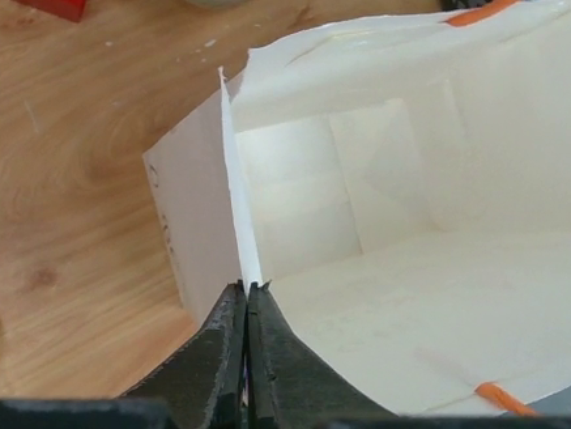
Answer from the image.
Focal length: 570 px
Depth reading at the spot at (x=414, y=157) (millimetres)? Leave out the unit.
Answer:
401
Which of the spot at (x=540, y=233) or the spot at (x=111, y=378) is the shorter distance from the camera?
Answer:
spot at (x=540, y=233)
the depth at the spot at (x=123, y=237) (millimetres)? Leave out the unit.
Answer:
379
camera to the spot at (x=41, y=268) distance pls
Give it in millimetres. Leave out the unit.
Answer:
360
